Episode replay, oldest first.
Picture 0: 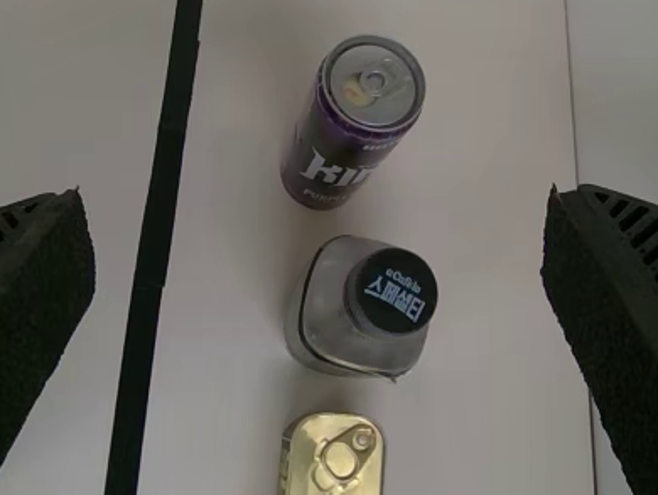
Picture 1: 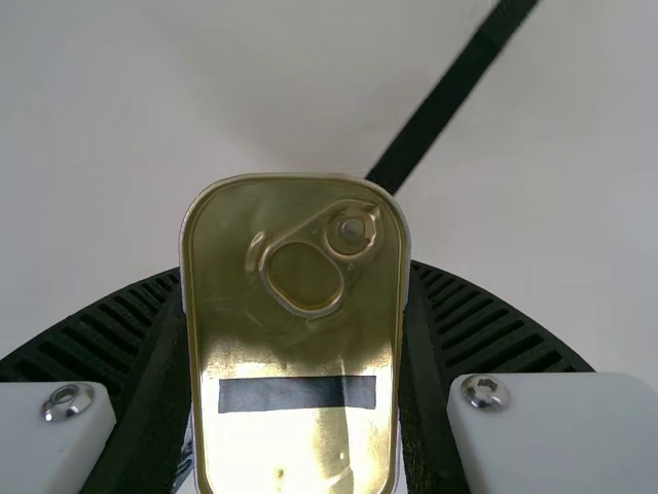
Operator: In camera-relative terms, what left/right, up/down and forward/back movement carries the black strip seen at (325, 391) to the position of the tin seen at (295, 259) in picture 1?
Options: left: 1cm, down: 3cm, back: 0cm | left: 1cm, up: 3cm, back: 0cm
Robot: left: 1cm, up: 3cm, back: 0cm
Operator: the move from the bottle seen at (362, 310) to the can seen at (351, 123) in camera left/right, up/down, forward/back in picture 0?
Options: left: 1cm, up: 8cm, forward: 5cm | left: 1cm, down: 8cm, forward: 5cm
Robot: left: 1cm, up: 8cm, forward: 5cm
